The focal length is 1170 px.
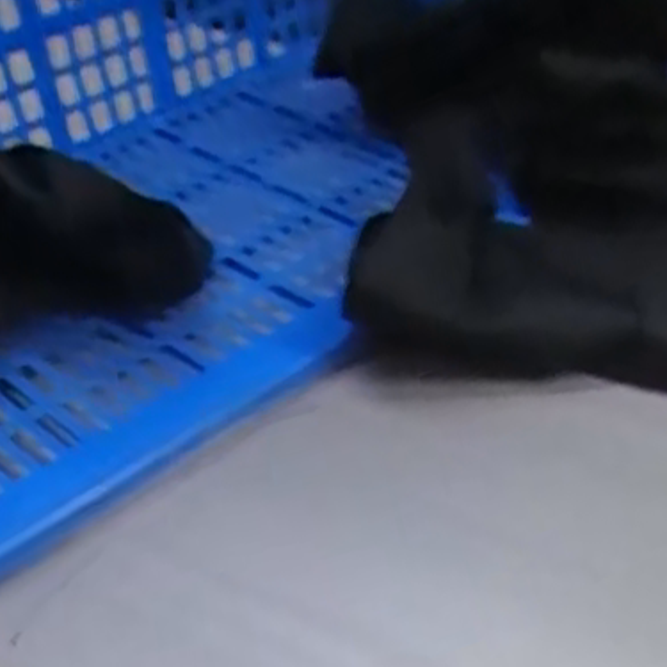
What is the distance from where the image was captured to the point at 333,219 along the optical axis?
2.489 feet

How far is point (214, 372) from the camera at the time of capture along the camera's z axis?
0.630 m

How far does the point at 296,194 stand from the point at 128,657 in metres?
0.383

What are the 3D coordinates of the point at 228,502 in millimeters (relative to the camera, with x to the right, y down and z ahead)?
(-52, 83, 572)

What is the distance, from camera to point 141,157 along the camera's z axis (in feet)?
2.726

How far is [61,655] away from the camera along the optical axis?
19.81 inches

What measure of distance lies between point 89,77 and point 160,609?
1.396 feet

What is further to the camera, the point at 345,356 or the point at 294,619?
the point at 345,356

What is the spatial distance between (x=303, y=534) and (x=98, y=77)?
1.329 feet

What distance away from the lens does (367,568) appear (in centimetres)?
52.8

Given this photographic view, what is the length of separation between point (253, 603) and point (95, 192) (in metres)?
0.236

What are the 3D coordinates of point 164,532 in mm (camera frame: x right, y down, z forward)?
(-82, 96, 562)

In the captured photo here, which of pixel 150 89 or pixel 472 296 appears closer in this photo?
pixel 472 296

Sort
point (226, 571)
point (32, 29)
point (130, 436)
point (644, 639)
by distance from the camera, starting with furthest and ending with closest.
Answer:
point (32, 29), point (130, 436), point (226, 571), point (644, 639)

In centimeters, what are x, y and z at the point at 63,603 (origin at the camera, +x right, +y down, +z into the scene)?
(-12.4, 12.4, 53.1)

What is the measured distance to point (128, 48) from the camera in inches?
32.24

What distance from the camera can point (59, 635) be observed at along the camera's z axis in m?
0.514

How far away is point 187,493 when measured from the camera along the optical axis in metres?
0.580

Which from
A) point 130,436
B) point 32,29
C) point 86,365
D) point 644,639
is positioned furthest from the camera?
point 32,29

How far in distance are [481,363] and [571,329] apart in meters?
0.050

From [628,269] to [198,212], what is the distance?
1.000ft

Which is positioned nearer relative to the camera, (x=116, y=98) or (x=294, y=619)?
(x=294, y=619)

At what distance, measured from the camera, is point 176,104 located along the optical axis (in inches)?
34.16
